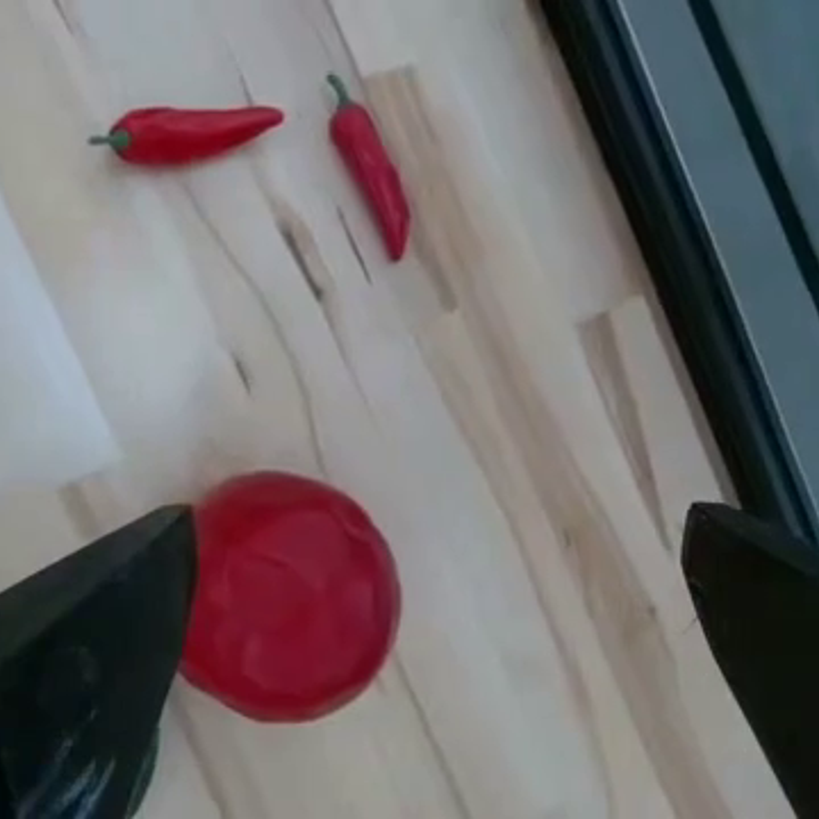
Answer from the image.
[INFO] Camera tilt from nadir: 28°
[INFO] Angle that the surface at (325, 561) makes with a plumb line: 70°
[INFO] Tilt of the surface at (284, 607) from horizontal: 19°
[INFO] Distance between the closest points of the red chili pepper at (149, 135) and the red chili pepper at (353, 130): 2.1 cm
